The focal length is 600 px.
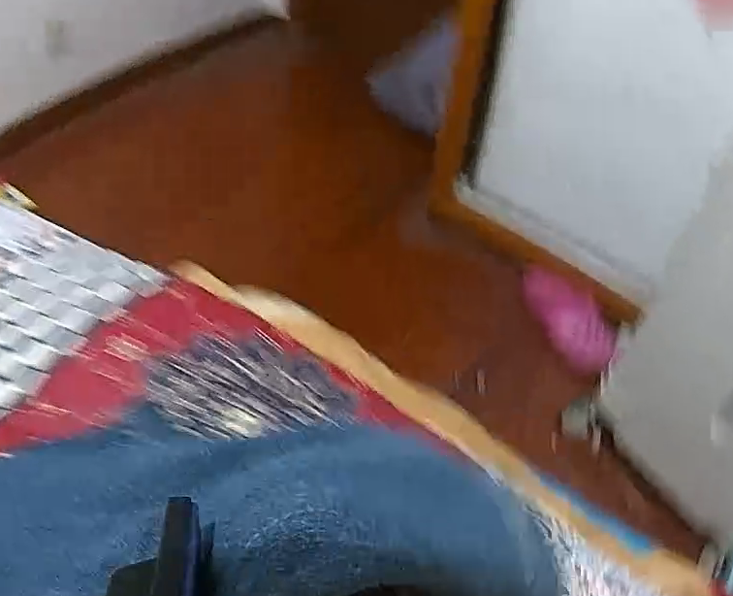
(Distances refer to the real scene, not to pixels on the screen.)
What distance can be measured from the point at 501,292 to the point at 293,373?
946 mm

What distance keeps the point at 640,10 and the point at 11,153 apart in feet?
4.788

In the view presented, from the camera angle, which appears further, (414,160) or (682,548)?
(414,160)

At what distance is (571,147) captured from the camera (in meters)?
1.052

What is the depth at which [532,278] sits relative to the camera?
46.65 inches

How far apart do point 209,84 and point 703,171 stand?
53.15 inches

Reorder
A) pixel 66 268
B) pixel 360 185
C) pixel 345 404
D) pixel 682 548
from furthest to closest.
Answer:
pixel 360 185
pixel 682 548
pixel 66 268
pixel 345 404

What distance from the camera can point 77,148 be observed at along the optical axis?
54.13 inches

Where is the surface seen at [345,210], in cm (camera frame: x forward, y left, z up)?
(129.3, 4.2, 19.0)

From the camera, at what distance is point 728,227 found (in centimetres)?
67.8

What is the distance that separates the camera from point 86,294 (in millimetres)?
311

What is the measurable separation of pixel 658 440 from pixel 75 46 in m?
1.607

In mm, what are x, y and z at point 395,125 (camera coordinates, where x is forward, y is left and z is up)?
(1580, -90, 465)

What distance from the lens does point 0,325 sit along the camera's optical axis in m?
0.292

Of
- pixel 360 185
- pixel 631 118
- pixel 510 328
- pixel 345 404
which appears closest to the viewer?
pixel 345 404

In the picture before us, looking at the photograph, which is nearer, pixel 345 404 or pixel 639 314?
pixel 345 404

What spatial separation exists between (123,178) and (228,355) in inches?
46.59

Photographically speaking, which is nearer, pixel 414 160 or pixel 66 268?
pixel 66 268

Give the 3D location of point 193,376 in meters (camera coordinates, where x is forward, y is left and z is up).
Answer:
(0.265, 0.079, -0.036)

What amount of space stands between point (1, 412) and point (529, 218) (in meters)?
1.107

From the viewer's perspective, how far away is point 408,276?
45.78 inches

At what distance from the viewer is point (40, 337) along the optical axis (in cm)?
28.6

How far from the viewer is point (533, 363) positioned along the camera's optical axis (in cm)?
103.9
